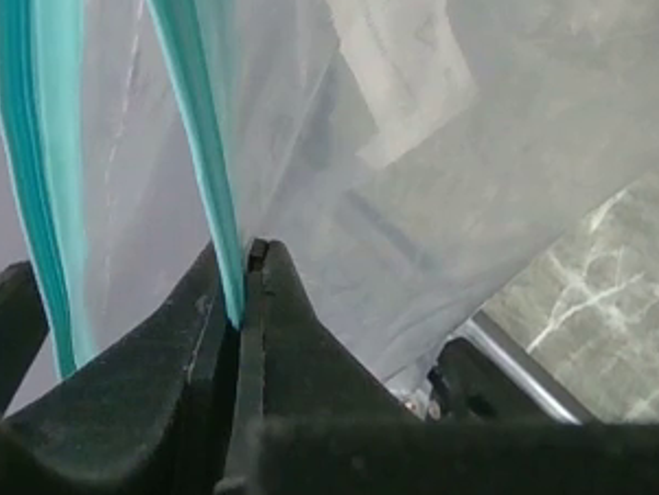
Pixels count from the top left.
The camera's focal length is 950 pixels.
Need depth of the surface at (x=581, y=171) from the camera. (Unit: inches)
14.2 in.
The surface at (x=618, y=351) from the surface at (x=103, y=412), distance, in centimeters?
34.1 cm.
